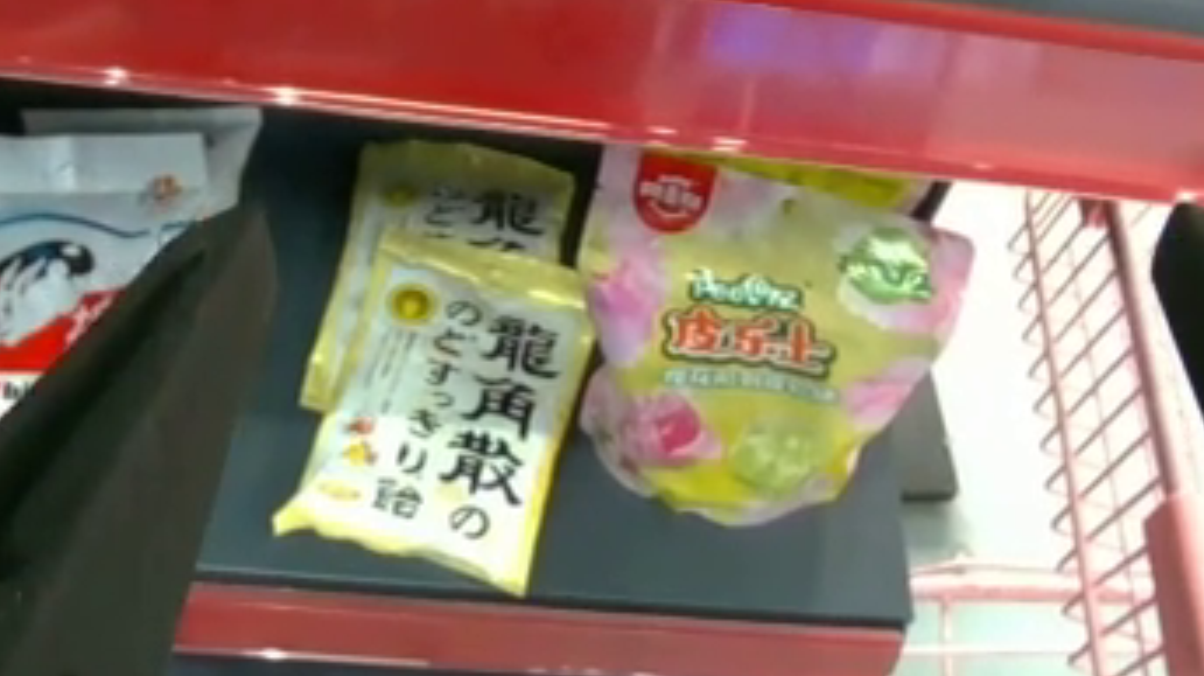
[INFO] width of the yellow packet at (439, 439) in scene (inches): 4.6
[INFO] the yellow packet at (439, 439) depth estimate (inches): 23.7
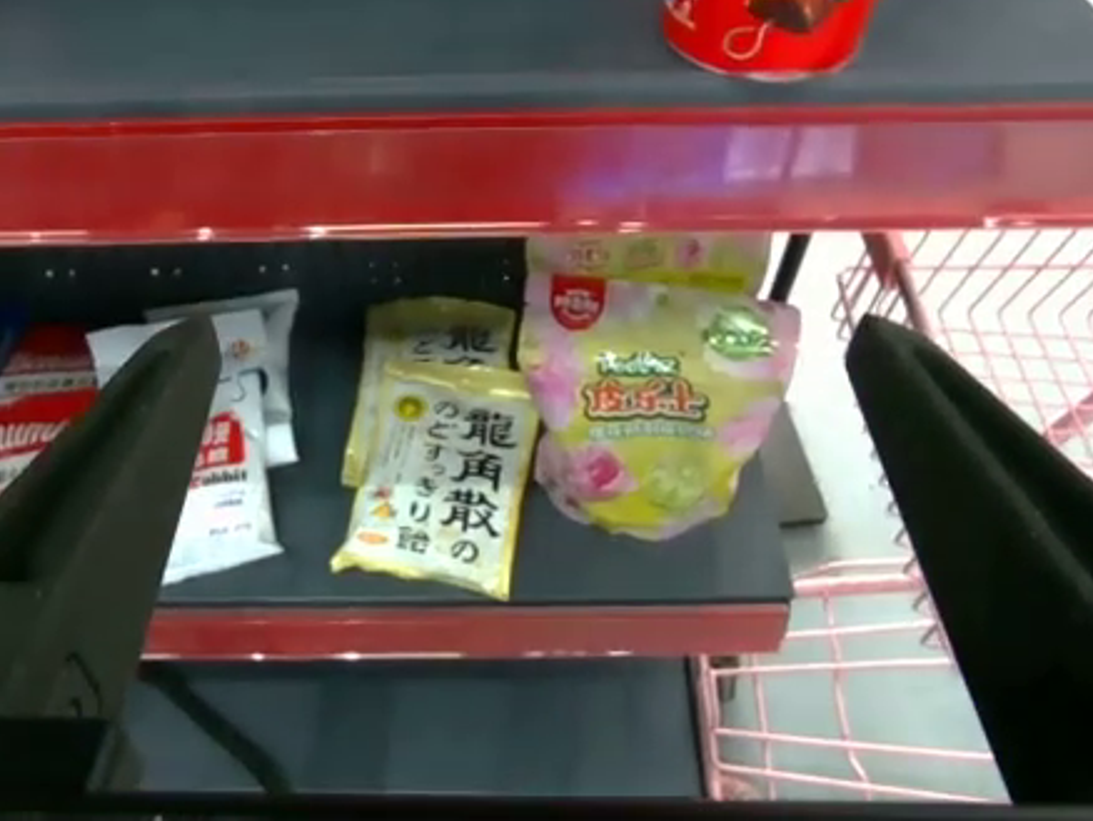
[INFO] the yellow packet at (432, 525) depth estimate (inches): 23.8
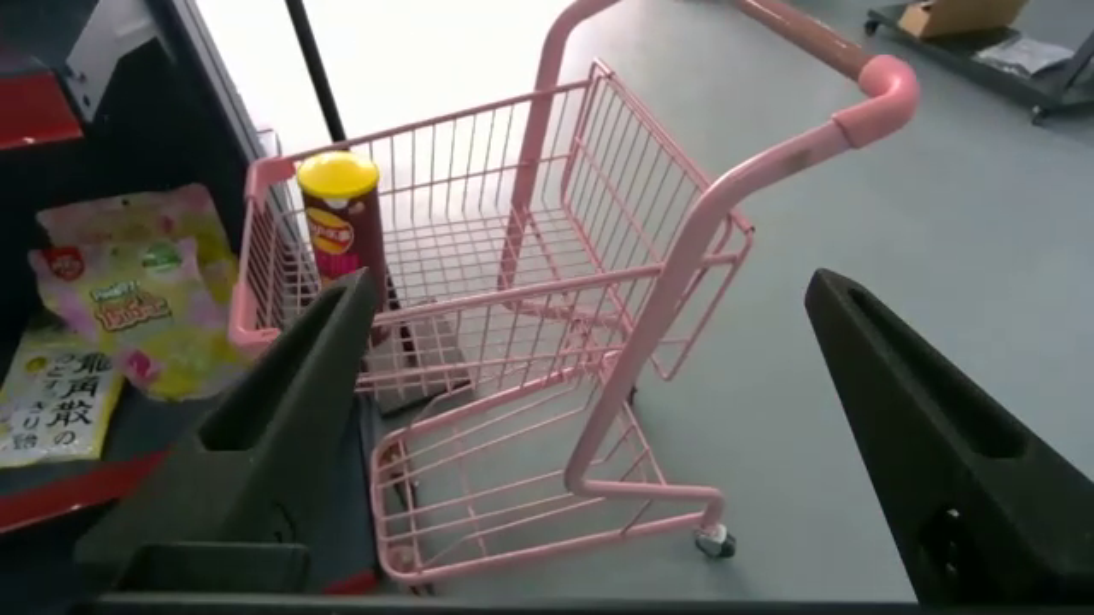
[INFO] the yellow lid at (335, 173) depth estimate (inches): 19.5
